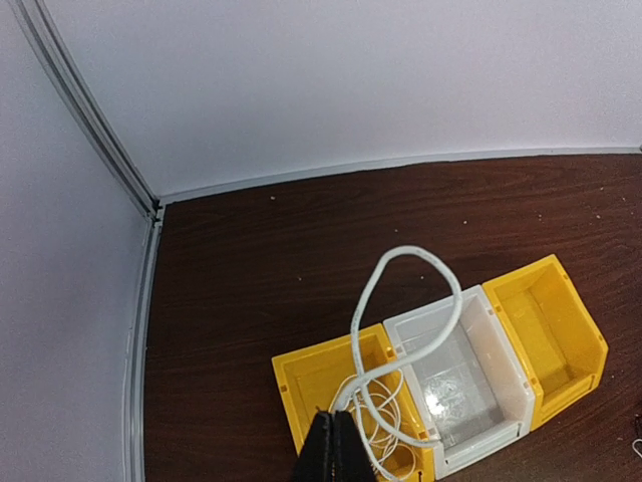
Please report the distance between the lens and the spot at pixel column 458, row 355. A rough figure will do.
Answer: about 39 cm
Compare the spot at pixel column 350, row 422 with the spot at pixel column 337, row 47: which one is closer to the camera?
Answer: the spot at pixel column 350, row 422
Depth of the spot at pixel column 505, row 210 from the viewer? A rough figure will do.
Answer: about 50 cm
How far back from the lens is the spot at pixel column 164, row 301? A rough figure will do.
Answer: about 46 cm
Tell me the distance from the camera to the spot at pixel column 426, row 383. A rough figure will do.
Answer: about 37 cm
